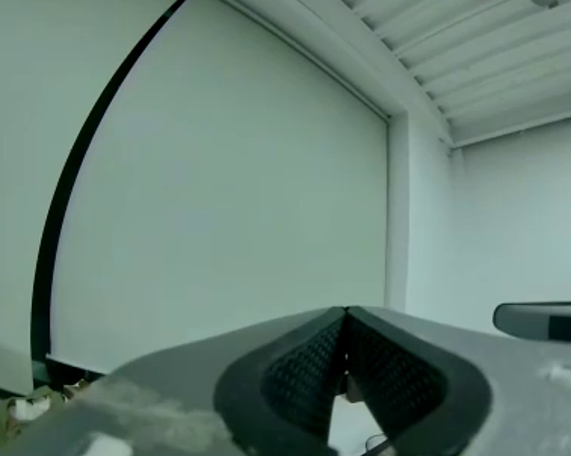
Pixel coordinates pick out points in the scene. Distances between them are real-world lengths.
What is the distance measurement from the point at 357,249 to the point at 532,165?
1.965 m

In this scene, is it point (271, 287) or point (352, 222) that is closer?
point (271, 287)

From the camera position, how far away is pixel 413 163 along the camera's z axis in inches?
58.20

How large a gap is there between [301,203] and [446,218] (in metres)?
1.446

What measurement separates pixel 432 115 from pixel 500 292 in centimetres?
176.0

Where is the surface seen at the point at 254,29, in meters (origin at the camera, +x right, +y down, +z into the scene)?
(-0.241, -1.147, 1.056)

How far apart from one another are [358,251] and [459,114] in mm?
1858

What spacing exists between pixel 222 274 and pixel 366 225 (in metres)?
0.912

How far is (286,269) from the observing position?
112.0 cm

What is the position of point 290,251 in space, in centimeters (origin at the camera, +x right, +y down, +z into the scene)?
(2.5, 11.6, 113.6)

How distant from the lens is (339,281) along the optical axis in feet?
4.173

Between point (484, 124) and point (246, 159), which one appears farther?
point (484, 124)

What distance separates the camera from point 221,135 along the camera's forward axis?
38.74 inches

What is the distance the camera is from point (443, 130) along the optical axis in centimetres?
173.5

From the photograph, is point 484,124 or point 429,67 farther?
point 484,124

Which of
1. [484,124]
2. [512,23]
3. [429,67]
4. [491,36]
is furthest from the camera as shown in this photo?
[484,124]

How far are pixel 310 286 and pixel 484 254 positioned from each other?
1.735 metres

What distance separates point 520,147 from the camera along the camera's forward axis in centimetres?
140.3

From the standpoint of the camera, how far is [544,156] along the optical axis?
1.201 meters

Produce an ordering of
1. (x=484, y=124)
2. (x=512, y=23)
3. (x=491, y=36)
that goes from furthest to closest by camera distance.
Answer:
(x=484, y=124) → (x=491, y=36) → (x=512, y=23)

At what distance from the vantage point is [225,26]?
38.18 inches

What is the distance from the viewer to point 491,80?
3.881 feet

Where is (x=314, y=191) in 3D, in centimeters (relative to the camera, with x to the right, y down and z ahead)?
(15.8, -20.0, 122.3)
